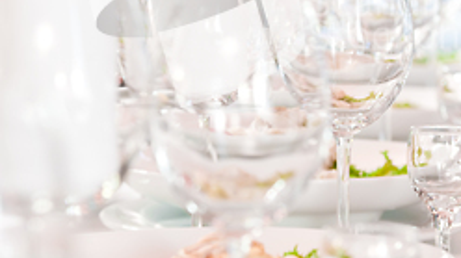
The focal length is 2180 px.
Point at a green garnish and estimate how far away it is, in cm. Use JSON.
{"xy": [376, 171], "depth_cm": 142.8}
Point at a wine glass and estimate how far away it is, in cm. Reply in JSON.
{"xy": [235, 101], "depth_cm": 110.5}
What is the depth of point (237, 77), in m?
1.143
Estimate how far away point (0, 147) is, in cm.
98.1
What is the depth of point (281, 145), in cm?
103.8
